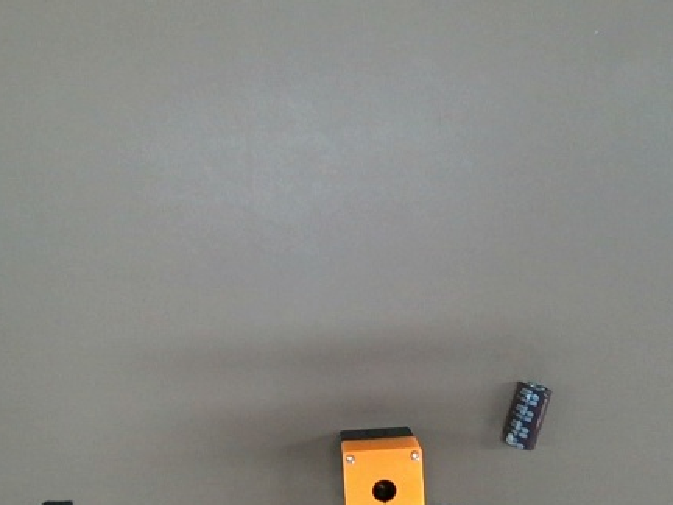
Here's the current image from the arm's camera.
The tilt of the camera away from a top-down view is 3 degrees.
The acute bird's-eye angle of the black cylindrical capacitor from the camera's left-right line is 73 degrees.
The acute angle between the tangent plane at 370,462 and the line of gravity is 84 degrees.
